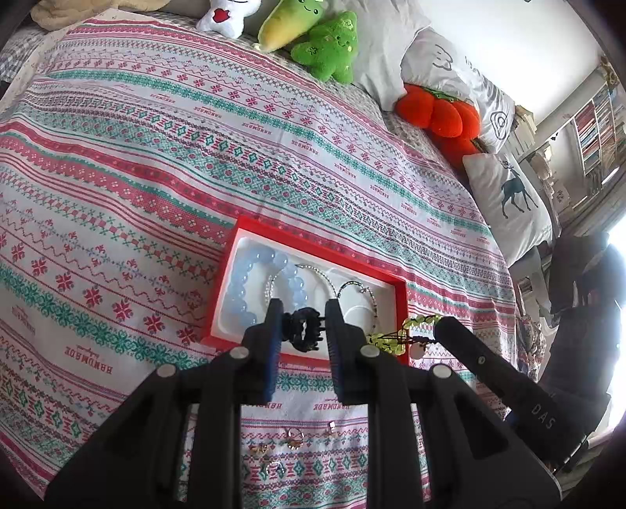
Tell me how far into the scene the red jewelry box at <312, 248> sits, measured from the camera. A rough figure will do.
8 inches

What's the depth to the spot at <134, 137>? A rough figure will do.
7 inches

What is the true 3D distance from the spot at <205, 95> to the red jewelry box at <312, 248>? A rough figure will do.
10 inches

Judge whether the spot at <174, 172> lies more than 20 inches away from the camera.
No

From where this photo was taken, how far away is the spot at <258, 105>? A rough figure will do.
12 inches

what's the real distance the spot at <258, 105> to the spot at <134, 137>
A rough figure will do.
7 inches

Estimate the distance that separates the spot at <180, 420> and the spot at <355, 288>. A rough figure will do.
7 inches

